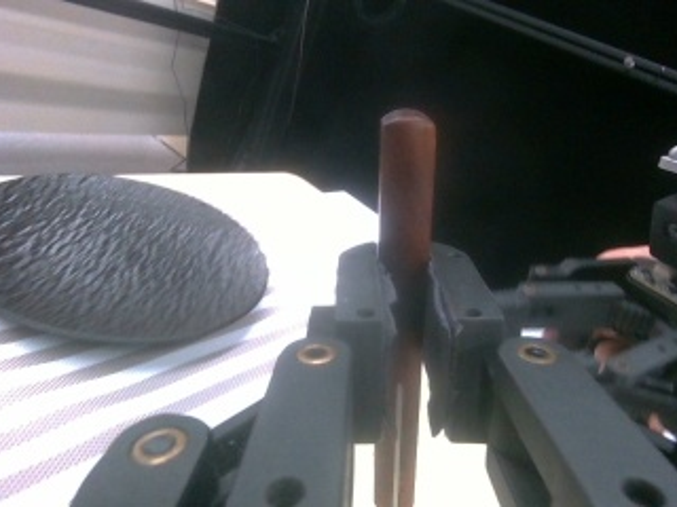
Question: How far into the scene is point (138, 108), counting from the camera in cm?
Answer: about 154 centimeters

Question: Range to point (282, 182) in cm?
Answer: about 62 centimeters

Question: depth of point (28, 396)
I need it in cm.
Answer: about 24 centimeters

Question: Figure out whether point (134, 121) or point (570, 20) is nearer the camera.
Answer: point (570, 20)

